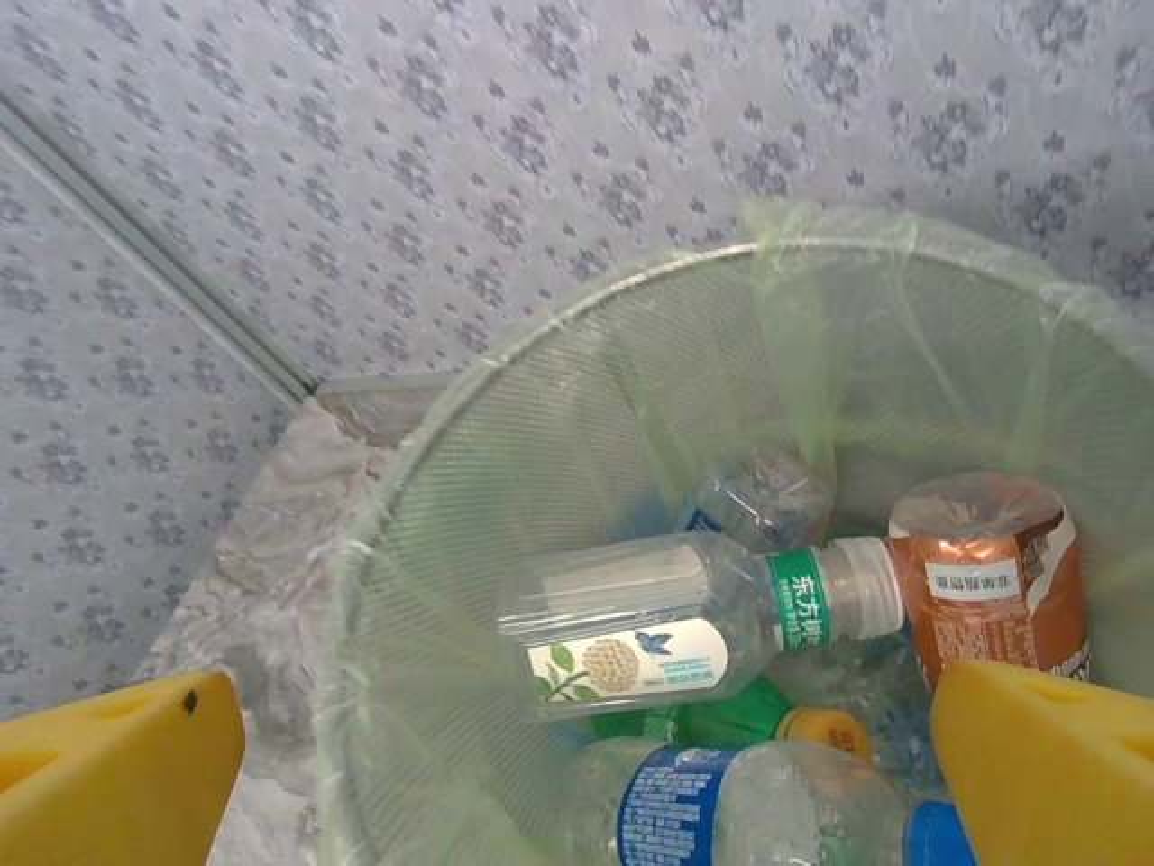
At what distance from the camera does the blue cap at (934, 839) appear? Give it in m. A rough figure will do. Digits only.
0.18
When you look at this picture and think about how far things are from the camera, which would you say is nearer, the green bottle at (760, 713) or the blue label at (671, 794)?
blue label
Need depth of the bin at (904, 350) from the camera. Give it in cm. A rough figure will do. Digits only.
26
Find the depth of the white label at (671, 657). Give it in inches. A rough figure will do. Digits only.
11
